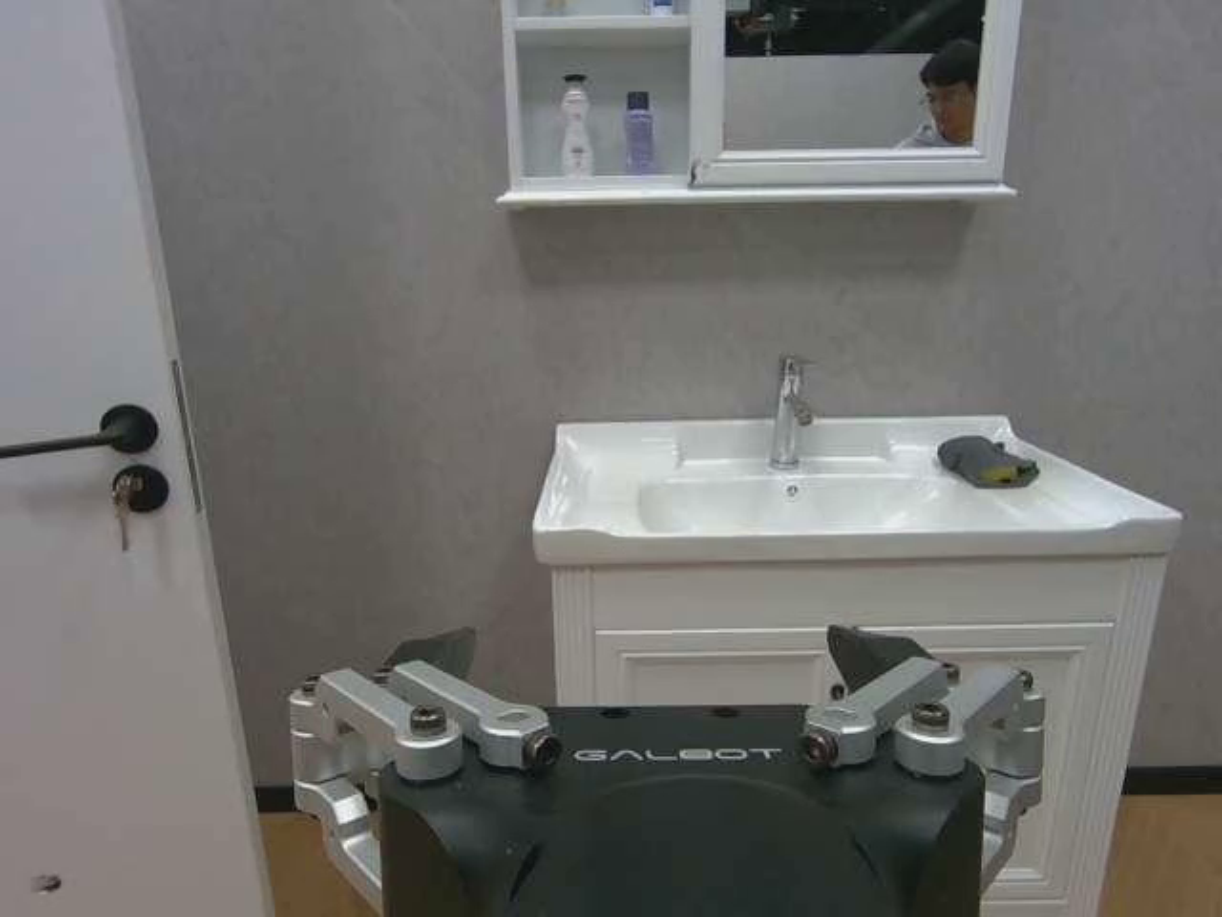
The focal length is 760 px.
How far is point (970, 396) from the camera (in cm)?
135.4
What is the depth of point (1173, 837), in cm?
146.3
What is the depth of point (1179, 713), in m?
1.540
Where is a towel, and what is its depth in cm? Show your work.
Location: (984, 461)
Edges: (944, 441), (1026, 485)
Size in the image = √((1026 − 944)² + (485 − 441)²) = 93 px
Real size ≈ 15.3 cm
Distance = focal length × real size / size in the image = 760 × 15.3 / 93 = 125.0 cm
